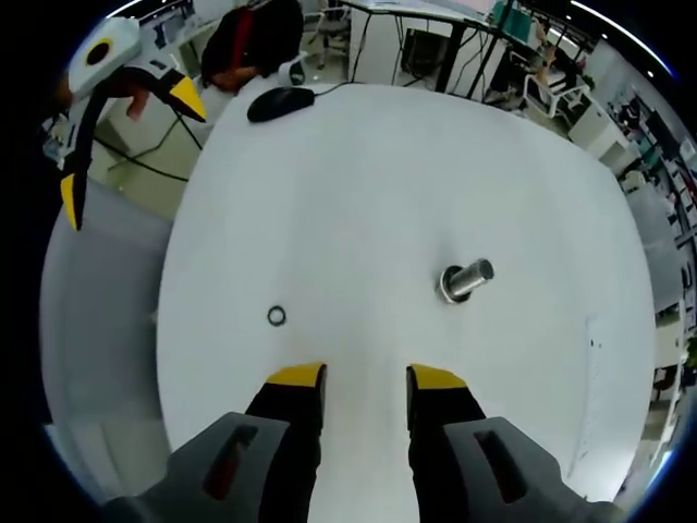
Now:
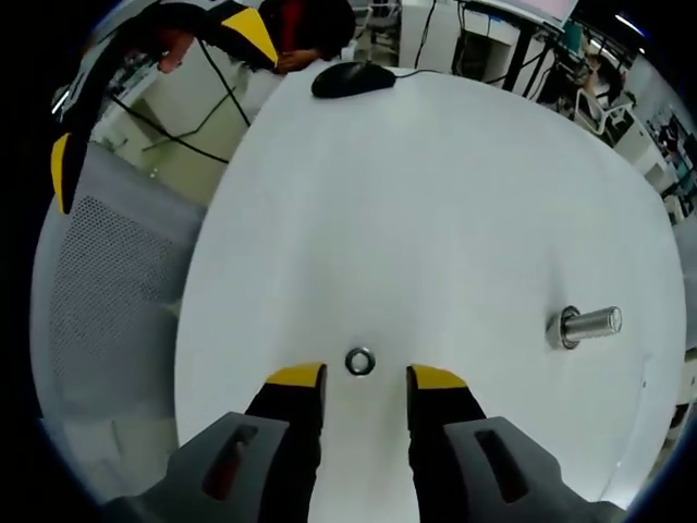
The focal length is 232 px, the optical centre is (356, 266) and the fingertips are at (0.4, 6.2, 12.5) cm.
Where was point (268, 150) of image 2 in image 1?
[216, 173]
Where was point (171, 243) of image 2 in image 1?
[147, 254]
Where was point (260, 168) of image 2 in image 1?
[211, 188]
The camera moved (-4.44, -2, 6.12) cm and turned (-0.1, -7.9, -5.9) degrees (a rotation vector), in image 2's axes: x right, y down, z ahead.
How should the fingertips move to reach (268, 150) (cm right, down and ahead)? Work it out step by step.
In image 1: (216, 173)
Lens distortion: too large to triangulate
Depth: about 20.7 cm
Right of the camera: about -9.2 cm
Down from the camera: about -12.1 cm
From the fingertips = (right, down, depth) - fingertips = (-9.2, -12.1, 20.7) - (0.4, 6.2, 12.5) = (-9.6, -18.3, 8.2) cm
Between the fingers? no
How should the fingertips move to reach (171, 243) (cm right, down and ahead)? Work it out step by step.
In image 1: (147, 254)
Lens distortion: too large to triangulate
Depth: about 16.6 cm
Right of the camera: about -17.5 cm
Down from the camera: about -2.2 cm
From the fingertips = (right, down, depth) - fingertips = (-17.5, -2.2, 16.6) - (0.4, 6.2, 12.5) = (-17.9, -8.4, 4.1) cm
Between the fingers? no
